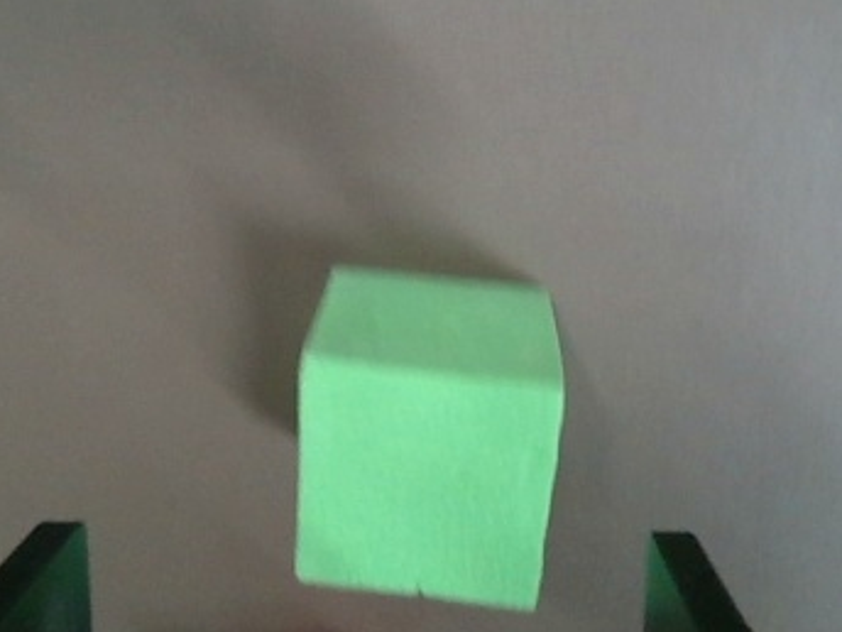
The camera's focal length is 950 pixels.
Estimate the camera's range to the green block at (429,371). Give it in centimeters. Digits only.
21.1
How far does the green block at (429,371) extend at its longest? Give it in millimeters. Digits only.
83
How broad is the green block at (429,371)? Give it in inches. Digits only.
2.3
